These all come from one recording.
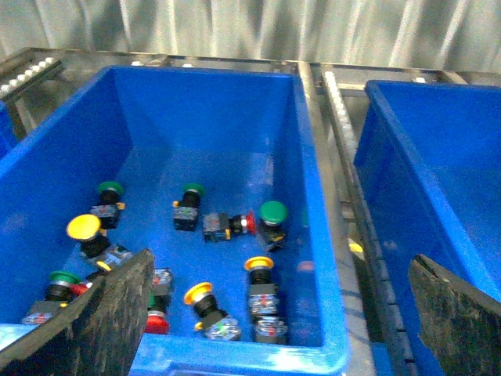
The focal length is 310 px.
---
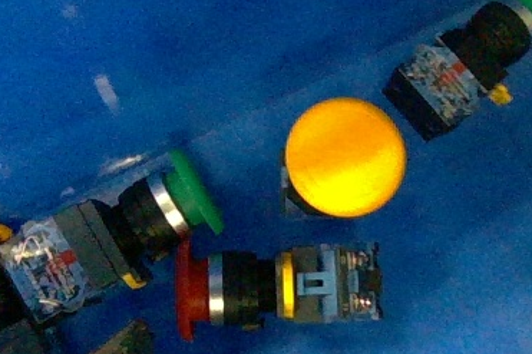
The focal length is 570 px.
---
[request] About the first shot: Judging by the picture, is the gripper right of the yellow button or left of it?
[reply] right
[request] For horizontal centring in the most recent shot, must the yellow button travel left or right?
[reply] left
